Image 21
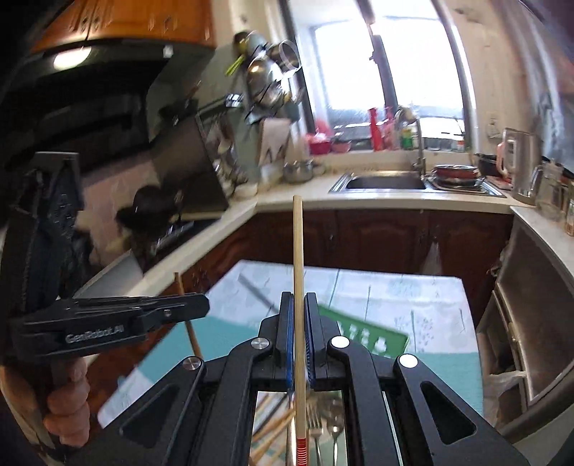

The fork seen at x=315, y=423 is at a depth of 28.3 centimeters.
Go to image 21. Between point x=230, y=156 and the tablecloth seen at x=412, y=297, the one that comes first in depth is the tablecloth seen at x=412, y=297.
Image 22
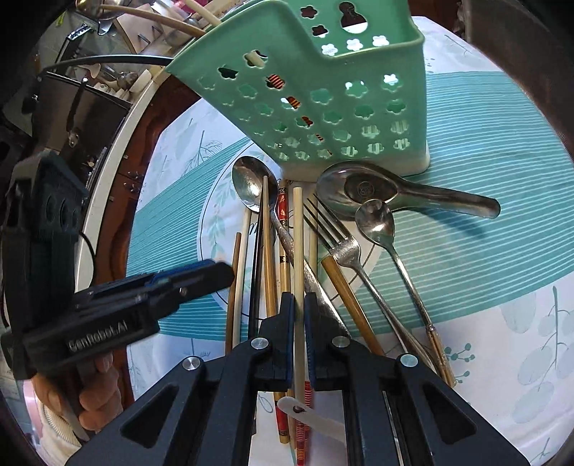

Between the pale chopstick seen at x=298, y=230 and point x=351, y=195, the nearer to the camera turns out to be the pale chopstick seen at x=298, y=230.
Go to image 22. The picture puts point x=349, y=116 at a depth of 12.1 centimeters.
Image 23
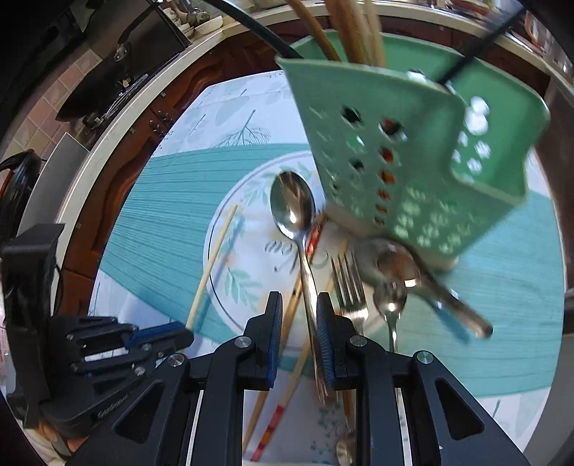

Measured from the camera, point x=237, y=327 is 19.6 centimeters away.
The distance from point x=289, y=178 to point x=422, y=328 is 17.2 centimeters.
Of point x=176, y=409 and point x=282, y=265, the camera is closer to point x=176, y=409.
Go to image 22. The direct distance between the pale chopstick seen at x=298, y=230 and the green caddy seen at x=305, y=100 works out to 8.2 centimeters.
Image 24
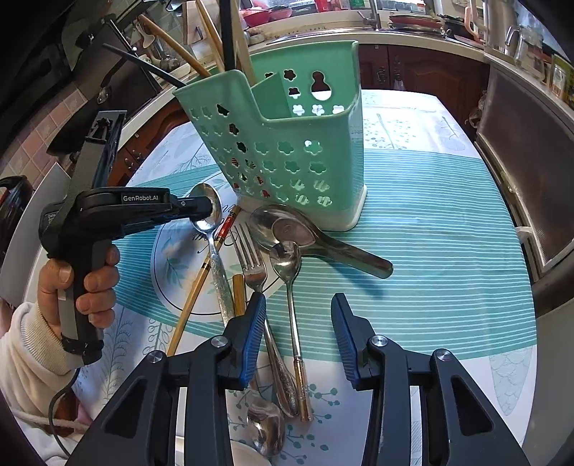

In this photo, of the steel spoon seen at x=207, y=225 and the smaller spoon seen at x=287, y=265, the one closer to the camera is the smaller spoon.
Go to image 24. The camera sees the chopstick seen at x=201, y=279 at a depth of 17.8 centimeters.
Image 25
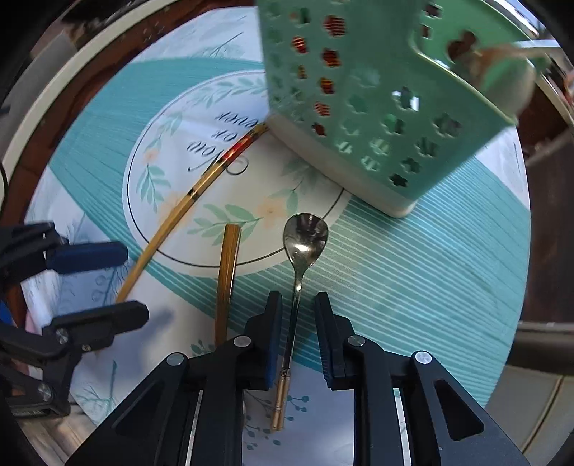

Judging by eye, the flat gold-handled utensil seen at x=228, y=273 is 10.9 centimeters from the camera.
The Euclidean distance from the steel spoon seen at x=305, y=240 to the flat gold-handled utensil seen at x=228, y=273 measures 4.3 centimeters.
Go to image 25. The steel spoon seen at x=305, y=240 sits 11.3 centimeters from the camera.
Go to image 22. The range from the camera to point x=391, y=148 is 14.4 centimeters.
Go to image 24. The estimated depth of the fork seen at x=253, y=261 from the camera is 17.7 centimeters.
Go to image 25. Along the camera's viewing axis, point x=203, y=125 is 12.5 centimeters out.
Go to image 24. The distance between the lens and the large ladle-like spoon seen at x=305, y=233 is 16.7 centimeters.
